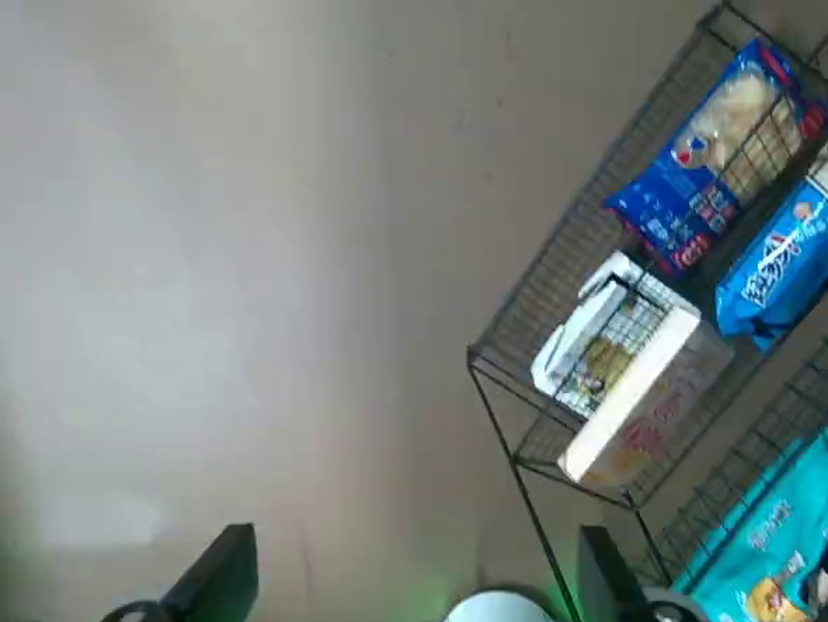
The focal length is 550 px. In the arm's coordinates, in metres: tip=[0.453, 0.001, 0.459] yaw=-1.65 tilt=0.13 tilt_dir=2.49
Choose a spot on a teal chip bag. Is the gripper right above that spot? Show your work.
Teal chip bag: pixel (824, 513)
Where the gripper would land: (474, 296)
Error right in the image ≈ 0.154 m
Error up in the image ≈ -0.030 m
Image right, in the arm's axes = (cos(yaw), sin(yaw)) = (cos(-1.65), sin(-1.65)) = (-0.079, -0.997)
Image up, in the arm's axes = (-sin(yaw), cos(yaw)) = (0.997, -0.079)
Move = error right · image right + error up · image up = 0.154 · (-0.079, -0.997) + (-0.030) · (0.997, -0.079) = (-0.042, -0.151) m
Goal = tip + move = (0.453, 0.001) + (-0.042, -0.151) = (0.411, -0.150) m
Distance to move = √((-0.042)² + (-0.151)²) = 0.157 m
Lined up (within 0.02 m)? 0.157 ≥ 0.02, so no
